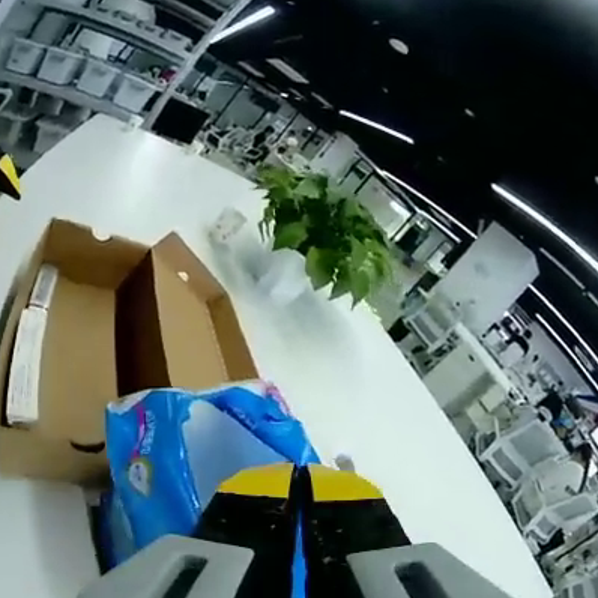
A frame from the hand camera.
Using the box seen at <141, 319> as the baseline, is the potted green plant seen at <322, 223> farther from the camera or closer to it?
Answer:
farther
If the fingers spread to 20 cm, is the potted green plant seen at <322, 223> too wide for them? Write 1 for yes and 0 for no.
Answer:
0
Going by the photo, to move the potted green plant seen at <322, 223> to where the box seen at <141, 319> is, would you go right or left?
Answer:
left
If the robot picked up the potted green plant seen at <322, 223>, which way would it have to carry it in the image to reach the box seen at <141, 319>, down or up?
Answer:
down
